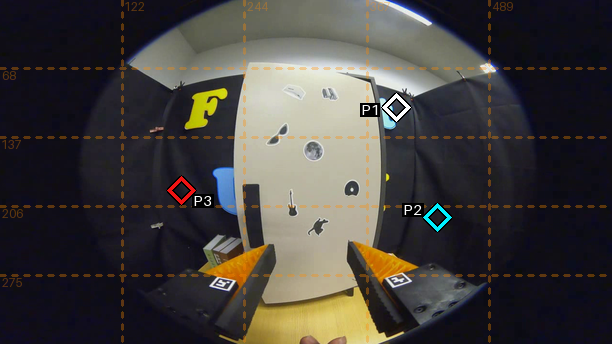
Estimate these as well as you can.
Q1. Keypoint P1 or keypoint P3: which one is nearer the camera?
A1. Keypoint P3.

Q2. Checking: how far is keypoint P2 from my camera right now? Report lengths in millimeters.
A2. 752 millimetres.

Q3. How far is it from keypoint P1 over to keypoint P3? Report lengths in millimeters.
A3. 1637 millimetres.

